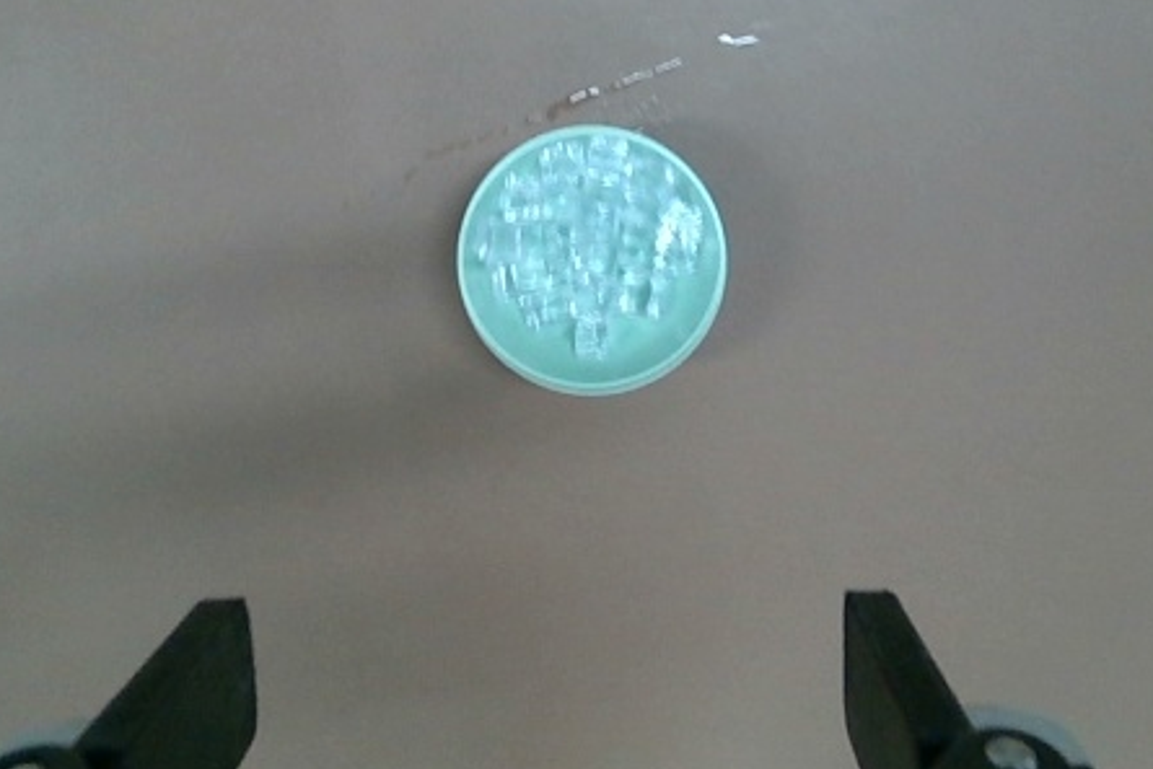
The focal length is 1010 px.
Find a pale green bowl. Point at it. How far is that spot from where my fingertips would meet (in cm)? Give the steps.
Where the fingertips would meet: pixel (548, 612), depth ≈ 16.4 cm
Pale green bowl: pixel (646, 348), depth ≈ 52.1 cm
Ahead = object depth − fingertip depth = 52.1 − 16.4 = 35.7 cm
Right of the fingertips ≈ 2.7 cm
Down from the fingertips ≈ -0.8 cm
Distance = √(ahead² + right² + down²) = √(35.7² + 2.7² + (-0.8)²) = 35.8 cm
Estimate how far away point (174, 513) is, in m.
0.568
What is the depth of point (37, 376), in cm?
55.5
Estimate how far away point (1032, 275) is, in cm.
55.7
